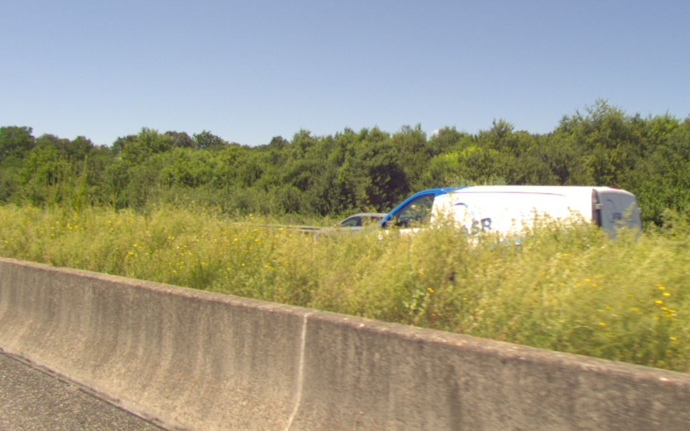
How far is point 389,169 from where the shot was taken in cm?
7841

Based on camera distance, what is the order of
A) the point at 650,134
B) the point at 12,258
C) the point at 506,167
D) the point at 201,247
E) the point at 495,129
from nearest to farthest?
the point at 201,247 < the point at 12,258 < the point at 506,167 < the point at 650,134 < the point at 495,129

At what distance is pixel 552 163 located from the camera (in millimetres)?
51647

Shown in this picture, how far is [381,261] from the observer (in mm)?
5851

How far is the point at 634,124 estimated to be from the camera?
58.6 m

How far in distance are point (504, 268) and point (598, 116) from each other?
191 ft

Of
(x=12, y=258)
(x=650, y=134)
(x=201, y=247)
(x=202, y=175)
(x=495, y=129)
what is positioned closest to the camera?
(x=201, y=247)

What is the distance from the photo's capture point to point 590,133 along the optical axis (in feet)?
188

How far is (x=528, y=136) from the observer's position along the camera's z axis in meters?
76.8

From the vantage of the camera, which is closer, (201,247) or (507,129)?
(201,247)

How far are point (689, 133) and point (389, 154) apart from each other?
1395 inches

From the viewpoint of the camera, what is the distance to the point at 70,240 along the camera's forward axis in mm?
7757

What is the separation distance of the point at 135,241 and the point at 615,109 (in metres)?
58.0

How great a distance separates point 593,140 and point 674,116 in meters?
8.74

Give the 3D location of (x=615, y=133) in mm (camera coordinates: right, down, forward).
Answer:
(25759, -7531, 57443)

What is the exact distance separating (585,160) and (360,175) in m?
32.7

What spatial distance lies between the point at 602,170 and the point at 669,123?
12278 millimetres

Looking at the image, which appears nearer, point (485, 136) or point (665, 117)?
point (665, 117)

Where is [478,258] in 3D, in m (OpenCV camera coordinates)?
(0.86, 0.27, 3.97)

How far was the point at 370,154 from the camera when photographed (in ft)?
258

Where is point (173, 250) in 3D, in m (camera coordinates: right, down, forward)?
(-1.80, 0.35, 6.88)

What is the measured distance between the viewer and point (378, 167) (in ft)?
253

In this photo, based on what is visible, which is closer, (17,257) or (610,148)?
(17,257)
